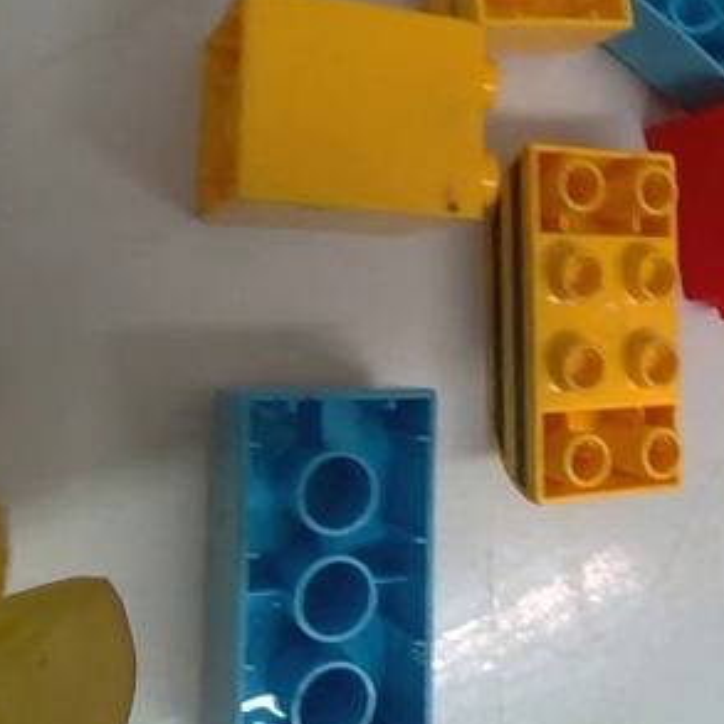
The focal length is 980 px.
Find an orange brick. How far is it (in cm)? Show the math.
Location: (591, 322)
Edges: (495, 323), (678, 323)
Span in pixels = 678 - 495 = 183 px
Physical span ≈ 3.4 cm
Distance = focal length · physical span / span in pixels = 980 · 3.4 / 183 = 18.2 cm
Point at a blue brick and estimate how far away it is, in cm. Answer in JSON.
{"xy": [319, 601], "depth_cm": 15.1}
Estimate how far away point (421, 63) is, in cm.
15.0
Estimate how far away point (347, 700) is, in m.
0.150
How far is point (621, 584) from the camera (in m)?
0.198
